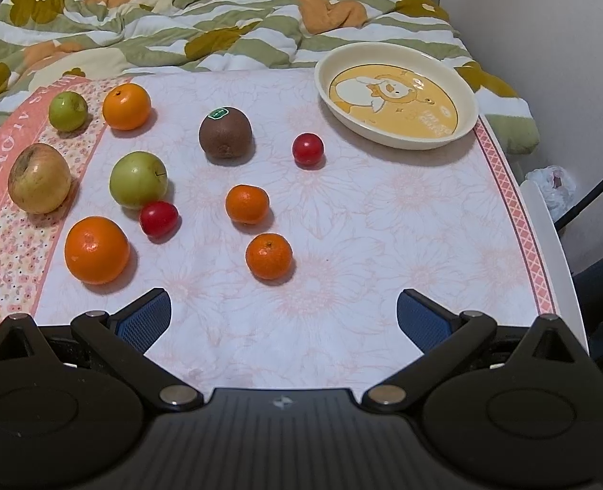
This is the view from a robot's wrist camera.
Please tell me the depth of the floral cloth at (372, 225) as seen from the camera.
approximately 317 millimeters
How much farther than pixel (412, 278) is pixel (188, 173) from the camera?
approximately 47 millimeters
Is the distance from the camera to the brown kiwi at (225, 134) smaller than the distance from the camera to pixel (348, 362)? Return a boolean.
false
Looking at this photo, what's the depth of the large yellowish apple at (39, 178)?
approximately 263 millimeters
I want the one farther from the camera, pixel (374, 144) or pixel (383, 218).
pixel (374, 144)
